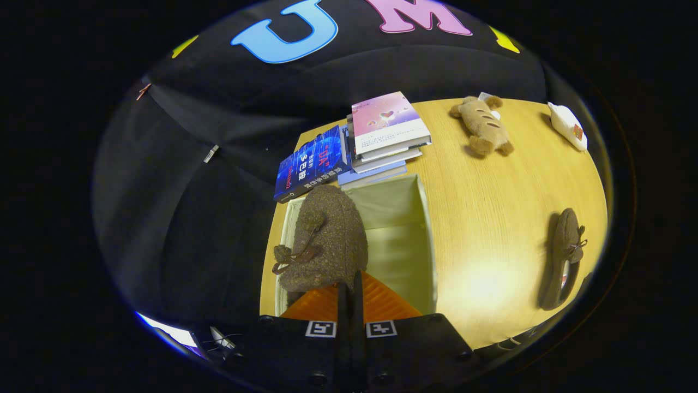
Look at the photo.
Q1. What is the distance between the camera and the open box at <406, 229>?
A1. Estimated at 33.4 cm.

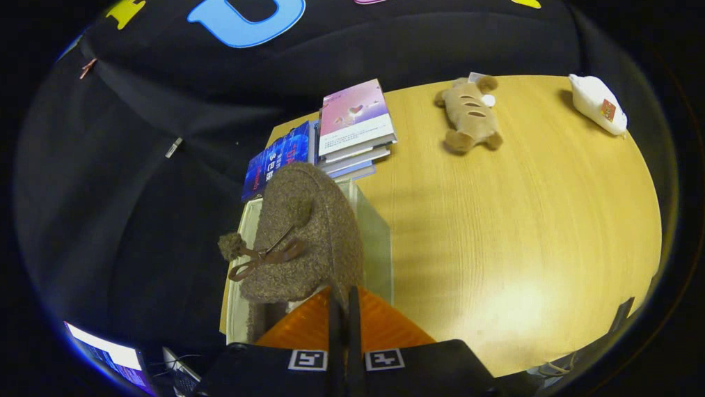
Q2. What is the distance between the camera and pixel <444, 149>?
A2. Estimated at 45.6 cm.

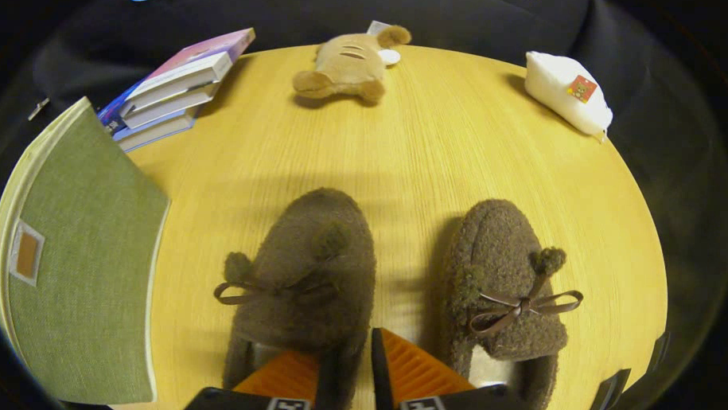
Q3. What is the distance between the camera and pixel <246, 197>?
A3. Estimated at 25.0 cm.

